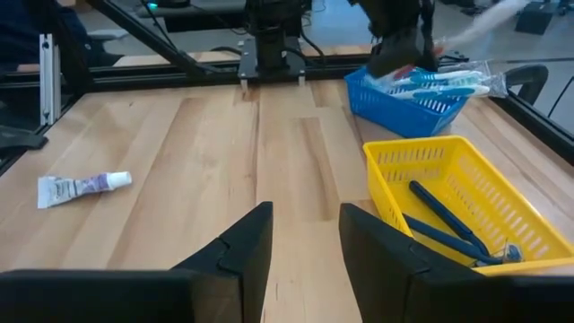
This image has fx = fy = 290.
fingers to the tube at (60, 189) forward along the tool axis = 0.20 metres.
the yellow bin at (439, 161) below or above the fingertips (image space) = Above.
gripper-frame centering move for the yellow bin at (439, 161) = Right 0.16 metres / down 0.06 metres.
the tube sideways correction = Left 0.26 metres.
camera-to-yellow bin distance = 0.32 metres.
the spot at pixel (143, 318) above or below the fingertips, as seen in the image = Below.
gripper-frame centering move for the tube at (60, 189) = Left 0.26 metres / down 0.09 metres.
